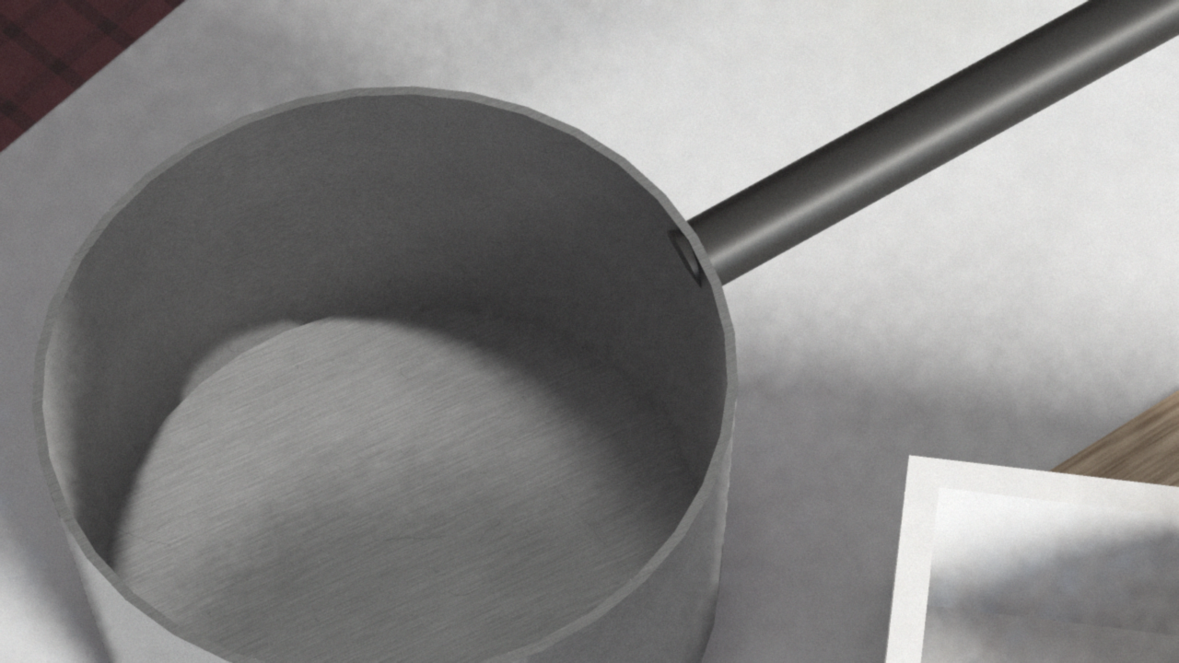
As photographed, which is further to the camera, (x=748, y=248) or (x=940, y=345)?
(x=940, y=345)

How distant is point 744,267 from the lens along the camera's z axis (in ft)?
3.320

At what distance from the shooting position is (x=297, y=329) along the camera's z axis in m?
1.124

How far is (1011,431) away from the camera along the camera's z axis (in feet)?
3.622

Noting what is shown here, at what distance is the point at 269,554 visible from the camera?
1.079 metres

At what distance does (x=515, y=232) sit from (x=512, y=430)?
0.065 meters

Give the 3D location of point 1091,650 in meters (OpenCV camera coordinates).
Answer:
(0.153, 0.097, 1.057)

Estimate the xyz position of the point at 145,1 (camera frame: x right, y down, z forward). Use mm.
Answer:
(-261, -194, 2039)

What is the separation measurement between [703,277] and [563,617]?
0.127 m

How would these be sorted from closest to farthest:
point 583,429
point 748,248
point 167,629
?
point 167,629 < point 748,248 < point 583,429

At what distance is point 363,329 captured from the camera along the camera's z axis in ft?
3.686

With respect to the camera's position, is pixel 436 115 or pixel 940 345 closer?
pixel 436 115

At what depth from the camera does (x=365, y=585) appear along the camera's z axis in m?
1.073

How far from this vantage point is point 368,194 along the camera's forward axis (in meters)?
1.077

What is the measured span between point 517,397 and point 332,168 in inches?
3.98

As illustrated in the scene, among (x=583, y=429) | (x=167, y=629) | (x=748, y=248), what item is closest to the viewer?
(x=167, y=629)

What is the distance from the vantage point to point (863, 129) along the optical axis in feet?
3.333

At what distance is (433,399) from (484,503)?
0.042 metres

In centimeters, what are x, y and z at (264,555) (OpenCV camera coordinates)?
(-10.1, 7.0, 107.9)

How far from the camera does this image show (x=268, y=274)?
1095 mm

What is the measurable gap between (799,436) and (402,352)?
131 millimetres

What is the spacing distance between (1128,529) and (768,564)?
0.406 feet

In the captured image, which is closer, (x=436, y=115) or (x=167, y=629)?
(x=167, y=629)
